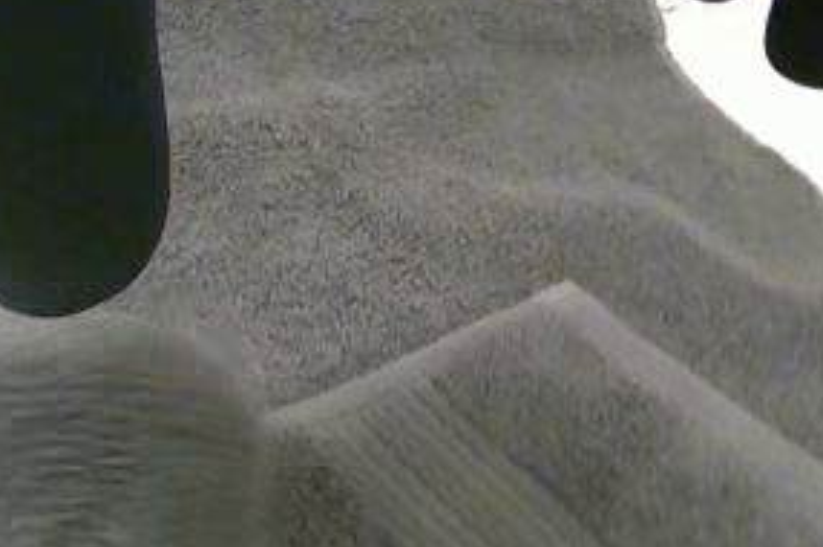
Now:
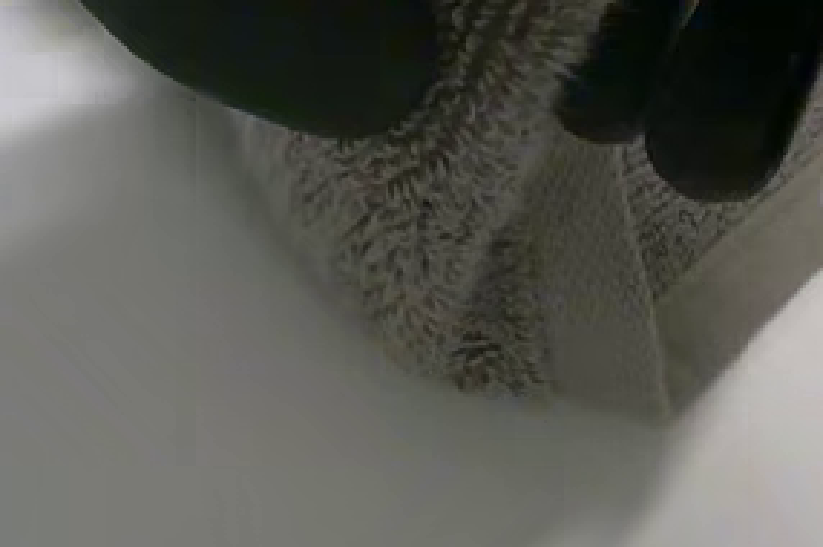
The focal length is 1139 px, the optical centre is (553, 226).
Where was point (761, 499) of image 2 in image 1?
out of view
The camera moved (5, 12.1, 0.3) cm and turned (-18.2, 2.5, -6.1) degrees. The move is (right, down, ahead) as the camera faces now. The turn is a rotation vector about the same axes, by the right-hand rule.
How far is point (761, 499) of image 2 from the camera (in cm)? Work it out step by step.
Match in image 1: out of view, so can't triangulate
Depth ≈ 18.9 cm
